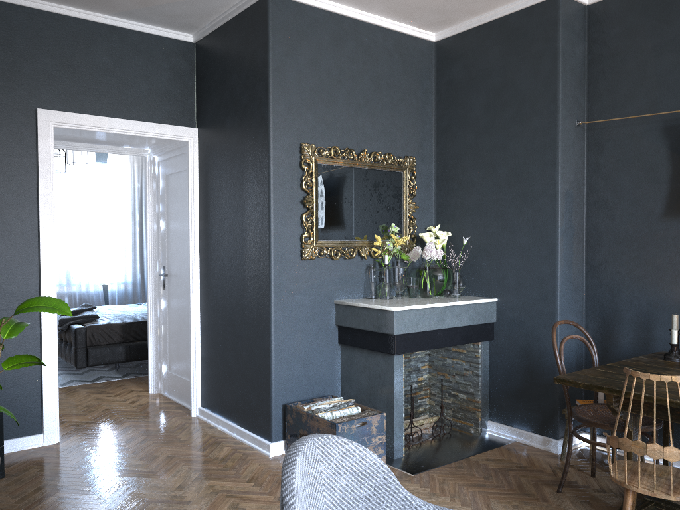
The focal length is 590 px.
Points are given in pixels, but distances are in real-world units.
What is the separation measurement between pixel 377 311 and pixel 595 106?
199 cm

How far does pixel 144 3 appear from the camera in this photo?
157 inches

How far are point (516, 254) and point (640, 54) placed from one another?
4.76ft

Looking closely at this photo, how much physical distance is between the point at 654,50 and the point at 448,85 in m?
1.43

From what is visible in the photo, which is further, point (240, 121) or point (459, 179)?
point (459, 179)

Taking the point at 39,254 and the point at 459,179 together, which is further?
the point at 459,179

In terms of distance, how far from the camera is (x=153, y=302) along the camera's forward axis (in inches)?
213

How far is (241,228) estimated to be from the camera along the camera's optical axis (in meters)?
4.08

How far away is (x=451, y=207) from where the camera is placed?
4528 millimetres

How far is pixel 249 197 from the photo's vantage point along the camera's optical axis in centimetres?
398

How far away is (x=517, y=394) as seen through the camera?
4083 mm

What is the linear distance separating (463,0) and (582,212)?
164cm

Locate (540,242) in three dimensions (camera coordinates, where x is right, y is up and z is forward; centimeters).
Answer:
(133, 15, 391)

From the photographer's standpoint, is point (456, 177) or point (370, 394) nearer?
point (370, 394)

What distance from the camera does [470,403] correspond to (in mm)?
4277

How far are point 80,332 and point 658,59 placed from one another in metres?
5.36

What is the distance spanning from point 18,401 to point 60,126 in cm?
188

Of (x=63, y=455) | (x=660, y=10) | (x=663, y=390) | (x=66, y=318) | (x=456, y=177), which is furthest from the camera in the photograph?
(x=66, y=318)

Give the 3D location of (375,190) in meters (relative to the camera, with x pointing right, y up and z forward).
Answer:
(0.26, 0.53, 4.26)

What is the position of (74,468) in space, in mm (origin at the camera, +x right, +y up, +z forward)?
(-1616, -1243, 3586)

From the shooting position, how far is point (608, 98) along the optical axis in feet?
12.6

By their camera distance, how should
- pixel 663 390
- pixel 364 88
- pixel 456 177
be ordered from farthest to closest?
1. pixel 456 177
2. pixel 364 88
3. pixel 663 390

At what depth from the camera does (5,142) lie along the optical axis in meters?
3.85
